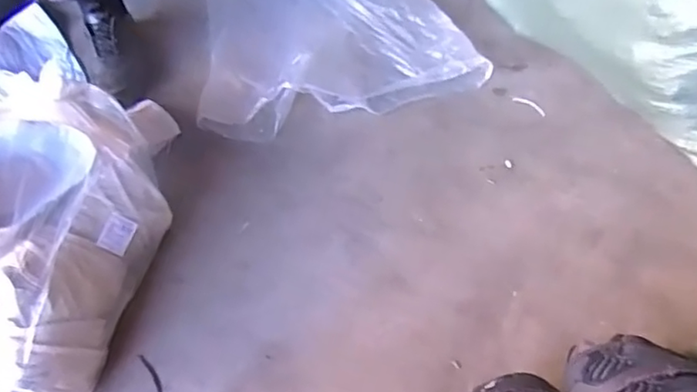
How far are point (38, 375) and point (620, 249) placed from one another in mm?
825

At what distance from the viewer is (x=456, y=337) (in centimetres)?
84.3

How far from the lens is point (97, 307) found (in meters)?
0.847

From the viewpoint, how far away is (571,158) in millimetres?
1026

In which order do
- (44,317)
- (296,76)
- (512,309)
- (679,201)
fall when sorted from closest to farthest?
(44,317)
(512,309)
(679,201)
(296,76)

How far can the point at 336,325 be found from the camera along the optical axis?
2.836 feet

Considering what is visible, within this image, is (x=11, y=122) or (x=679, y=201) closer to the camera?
(x=11, y=122)

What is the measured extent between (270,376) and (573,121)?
2.209 ft

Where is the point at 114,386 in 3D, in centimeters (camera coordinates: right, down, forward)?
(-31.6, 26.0, 82.9)

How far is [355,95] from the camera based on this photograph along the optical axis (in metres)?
1.145

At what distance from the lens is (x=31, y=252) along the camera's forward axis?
2.528 feet

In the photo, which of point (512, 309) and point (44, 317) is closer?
point (44, 317)

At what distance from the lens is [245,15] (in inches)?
52.94

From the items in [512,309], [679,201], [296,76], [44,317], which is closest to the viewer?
[44,317]

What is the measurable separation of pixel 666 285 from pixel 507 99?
0.427 meters

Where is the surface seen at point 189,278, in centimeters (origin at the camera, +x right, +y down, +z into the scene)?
(-23.7, 12.6, 92.4)

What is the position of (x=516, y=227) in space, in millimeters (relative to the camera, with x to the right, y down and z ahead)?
(262, 51, 942)

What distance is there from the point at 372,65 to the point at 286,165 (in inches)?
10.77

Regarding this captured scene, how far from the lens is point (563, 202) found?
967 millimetres

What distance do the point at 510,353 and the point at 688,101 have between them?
1.538 ft

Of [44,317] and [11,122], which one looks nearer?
[44,317]

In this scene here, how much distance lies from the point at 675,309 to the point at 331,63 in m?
0.729

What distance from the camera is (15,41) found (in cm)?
135.6
